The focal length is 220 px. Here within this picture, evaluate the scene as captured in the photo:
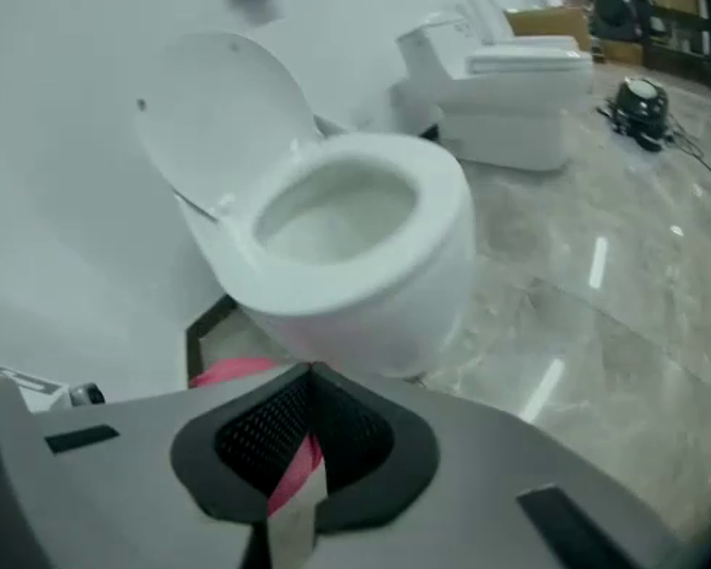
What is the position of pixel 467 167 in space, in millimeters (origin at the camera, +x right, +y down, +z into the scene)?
(519, -503, 874)

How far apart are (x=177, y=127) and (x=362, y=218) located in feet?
1.456

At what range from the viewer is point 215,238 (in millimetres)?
349

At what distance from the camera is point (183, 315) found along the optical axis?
29.89 inches

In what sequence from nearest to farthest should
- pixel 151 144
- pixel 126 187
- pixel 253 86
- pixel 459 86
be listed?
pixel 151 144
pixel 253 86
pixel 126 187
pixel 459 86

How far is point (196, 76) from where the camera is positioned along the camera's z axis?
0.853ft

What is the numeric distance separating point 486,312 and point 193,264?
0.967 meters

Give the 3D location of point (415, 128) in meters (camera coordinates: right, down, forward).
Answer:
(0.351, -0.816, 1.011)

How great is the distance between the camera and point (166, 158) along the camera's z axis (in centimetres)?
30.0

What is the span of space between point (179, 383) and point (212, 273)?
440 mm

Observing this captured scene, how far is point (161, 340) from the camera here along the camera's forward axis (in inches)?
25.77

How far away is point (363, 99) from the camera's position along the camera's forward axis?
78.1cm

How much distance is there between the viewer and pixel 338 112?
2.471 ft

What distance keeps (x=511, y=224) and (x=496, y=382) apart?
1.499ft

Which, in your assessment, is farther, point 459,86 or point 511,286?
point 459,86

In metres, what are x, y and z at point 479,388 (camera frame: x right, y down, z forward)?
(0.267, 0.220, 0.433)

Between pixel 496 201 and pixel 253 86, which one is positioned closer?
pixel 253 86

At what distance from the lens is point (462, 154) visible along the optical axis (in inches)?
36.10

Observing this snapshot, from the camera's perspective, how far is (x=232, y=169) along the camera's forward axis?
383mm

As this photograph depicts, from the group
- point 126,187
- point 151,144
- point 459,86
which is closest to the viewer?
point 151,144

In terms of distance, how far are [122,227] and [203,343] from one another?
1.944ft

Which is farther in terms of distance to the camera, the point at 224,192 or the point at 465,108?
the point at 465,108

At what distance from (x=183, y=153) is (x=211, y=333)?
2.599ft
